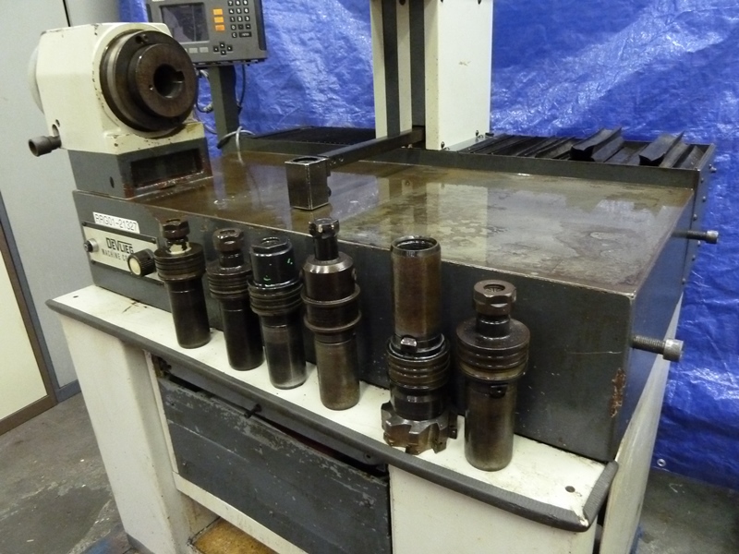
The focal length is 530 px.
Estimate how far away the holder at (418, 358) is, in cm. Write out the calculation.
Endpoints: (419, 237), (418, 454)
Actual size ≈ 28.0 cm
Size in pixels = sqrt((419 - 418)^2 + (454 - 237)^2) = 217 px
Depth = focal length * actual size / size in pixels = 530 * 28.0 / 217 = 68.4 cm
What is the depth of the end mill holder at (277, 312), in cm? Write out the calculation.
Endpoints: (272, 237), (281, 389)
Actual size ≈ 23.5 cm
Size in pixels = sqrt((281 - 272)^2 + (389 - 237)^2) = 152 px
Depth = focal length * actual size / size in pixels = 530 * 23.5 / 152 = 81.9 cm
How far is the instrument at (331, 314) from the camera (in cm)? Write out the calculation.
Endpoints: (331, 218), (331, 409)
Actual size ≈ 27.1 cm
Size in pixels = 409 - 218 = 191 px
Depth = focal length * actual size / size in pixels = 530 * 27.1 / 191 = 75.2 cm
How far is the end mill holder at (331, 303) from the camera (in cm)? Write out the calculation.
Endpoints: (332, 218), (331, 409)
Actual size ≈ 27.1 cm
Size in pixels = sqrt((332 - 331)^2 + (409 - 218)^2) = 191 px
Depth = focal length * actual size / size in pixels = 530 * 27.1 / 191 = 75.2 cm
